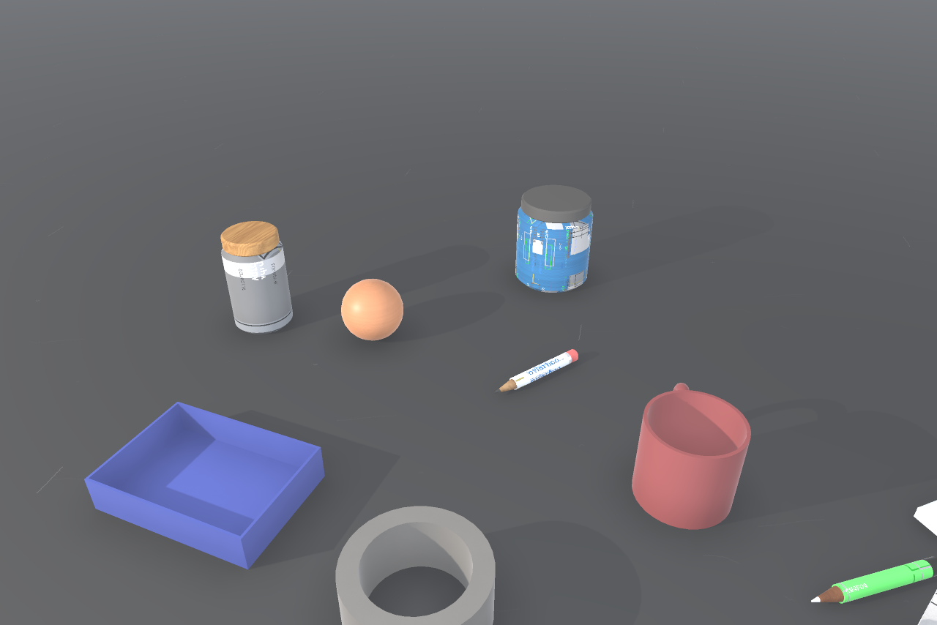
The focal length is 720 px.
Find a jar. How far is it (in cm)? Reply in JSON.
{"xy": [553, 238], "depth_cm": 83.3}
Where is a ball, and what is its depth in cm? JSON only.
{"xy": [372, 309], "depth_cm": 74.9}
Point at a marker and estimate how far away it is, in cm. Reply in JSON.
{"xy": [880, 581], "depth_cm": 51.5}
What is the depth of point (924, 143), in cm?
134.1
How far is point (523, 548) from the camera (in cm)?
55.4
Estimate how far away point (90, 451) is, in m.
0.643
